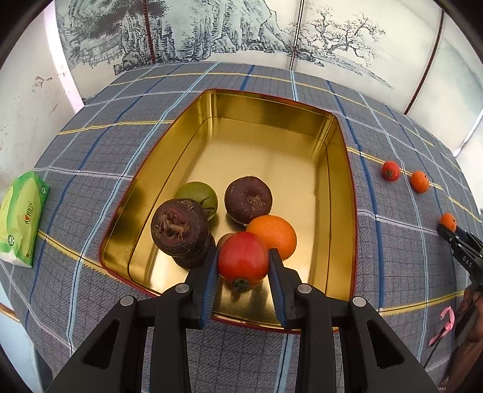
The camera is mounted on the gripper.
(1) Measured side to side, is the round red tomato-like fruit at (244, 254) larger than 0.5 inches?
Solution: yes
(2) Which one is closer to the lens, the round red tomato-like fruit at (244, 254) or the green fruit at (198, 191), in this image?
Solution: Between the round red tomato-like fruit at (244, 254) and the green fruit at (198, 191), the one that comes first in depth is the round red tomato-like fruit.
